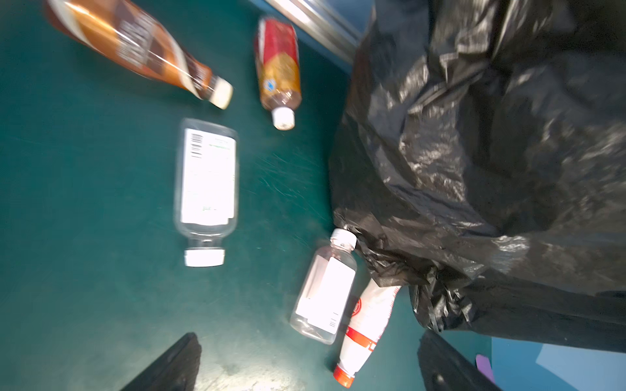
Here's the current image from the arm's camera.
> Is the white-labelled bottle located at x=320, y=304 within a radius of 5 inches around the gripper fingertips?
Nope
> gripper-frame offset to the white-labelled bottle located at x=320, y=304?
Right by 0.8 inches / down by 6.3 inches / forward by 6.2 inches
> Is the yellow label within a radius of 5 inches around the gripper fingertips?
Nope
